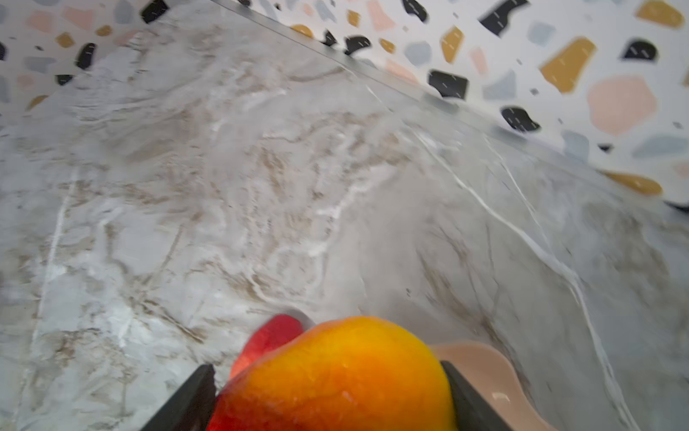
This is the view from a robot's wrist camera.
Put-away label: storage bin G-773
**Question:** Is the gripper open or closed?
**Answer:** Partly open, with its fingers apart.

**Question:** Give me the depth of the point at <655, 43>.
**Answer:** Approximately 27.1 cm.

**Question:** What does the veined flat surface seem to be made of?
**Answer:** It looks like marble, or something printed to look like it.

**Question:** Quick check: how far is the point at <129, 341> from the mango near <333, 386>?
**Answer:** Approximately 29.0 cm.

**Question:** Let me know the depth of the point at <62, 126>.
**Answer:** Approximately 37.7 cm.

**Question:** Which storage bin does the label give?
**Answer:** The label gives storage bin G-773.

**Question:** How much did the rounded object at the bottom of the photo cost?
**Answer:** Can't tell from the photo.

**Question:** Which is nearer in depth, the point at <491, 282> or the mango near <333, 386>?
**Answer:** The mango near <333, 386>.

